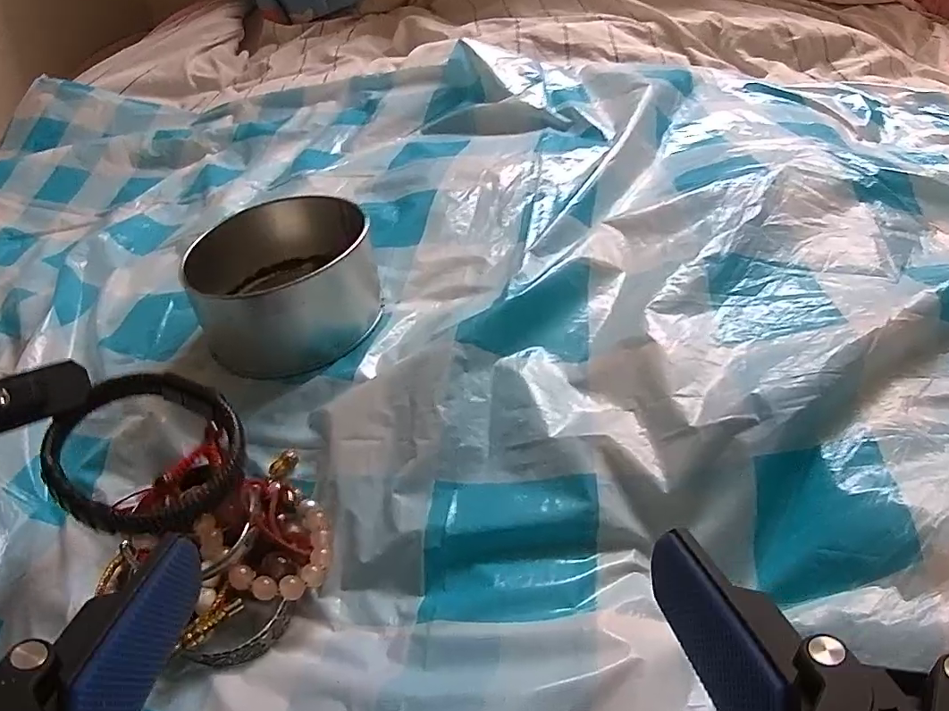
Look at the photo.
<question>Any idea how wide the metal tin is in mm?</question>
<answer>Maybe 88 millimeters.</answer>
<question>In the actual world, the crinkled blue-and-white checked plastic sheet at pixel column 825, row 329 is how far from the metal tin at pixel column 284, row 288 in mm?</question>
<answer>My estimate is 223 millimeters.</answer>
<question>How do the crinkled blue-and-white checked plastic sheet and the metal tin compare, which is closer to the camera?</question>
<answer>That's the crinkled blue-and-white checked plastic sheet.</answer>
